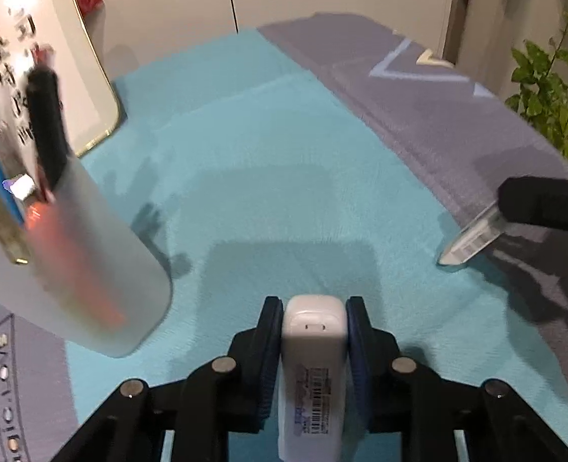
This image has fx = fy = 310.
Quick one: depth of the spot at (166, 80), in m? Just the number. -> 0.308
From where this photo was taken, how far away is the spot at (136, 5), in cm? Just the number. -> 39.9
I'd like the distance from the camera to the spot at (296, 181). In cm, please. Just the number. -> 19.5
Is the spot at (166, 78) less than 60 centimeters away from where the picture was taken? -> yes
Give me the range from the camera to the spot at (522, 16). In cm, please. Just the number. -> 41.7
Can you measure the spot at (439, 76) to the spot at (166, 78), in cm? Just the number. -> 30.1
